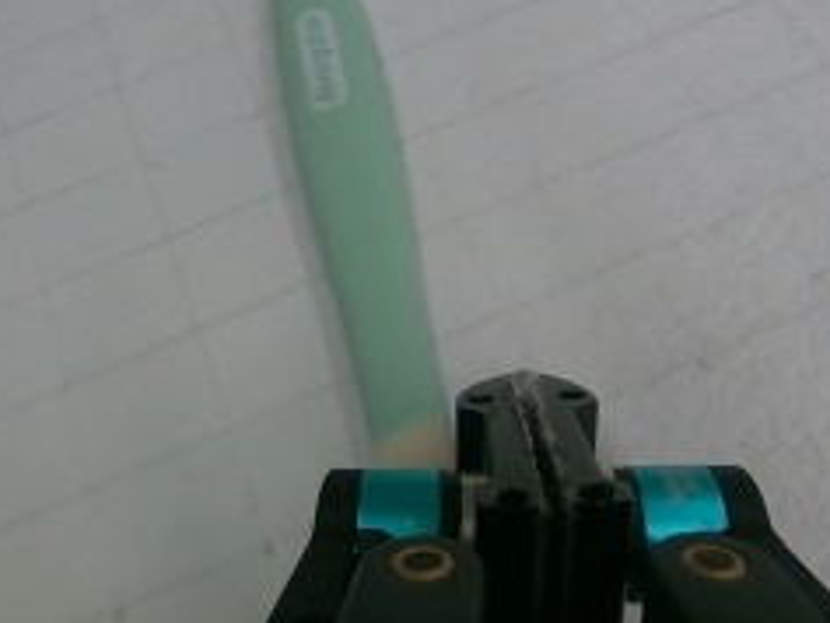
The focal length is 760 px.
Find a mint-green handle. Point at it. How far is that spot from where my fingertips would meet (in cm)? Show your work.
Where the fingertips would meet: at (501, 456), depth: about 11.2 cm
Mint-green handle: at (341, 117), depth: about 14.0 cm
Forward = object depth - fingertip depth = 14.0 - 11.2 = 2.8 cm
Right of the fingertips: about -2.7 cm
Down from the fingertips: about -6.1 cm
Distance = sqrt(forward^2 + right^2 + down^2) = sqrt(2.8^2 + (-2.7)^2 + (-6.1)^2) = 7.2 cm
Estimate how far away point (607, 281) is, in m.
0.12
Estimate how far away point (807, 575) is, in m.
0.07
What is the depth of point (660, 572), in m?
0.07
